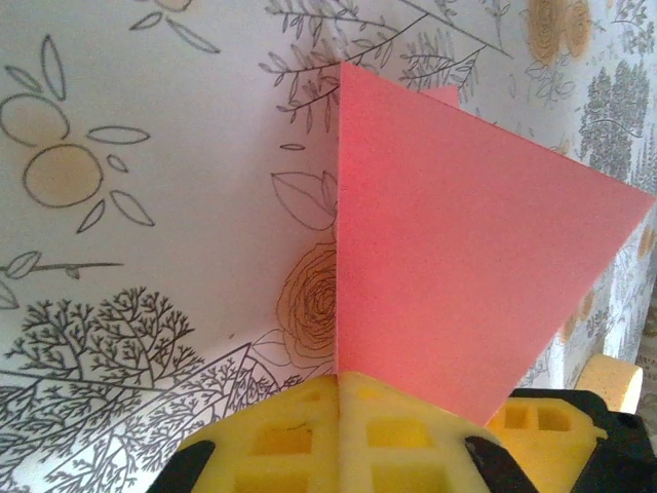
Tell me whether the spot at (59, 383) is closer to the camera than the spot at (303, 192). yes
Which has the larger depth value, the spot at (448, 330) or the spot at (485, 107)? the spot at (485, 107)
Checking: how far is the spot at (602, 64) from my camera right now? 246 millimetres
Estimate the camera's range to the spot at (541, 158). 111 millimetres
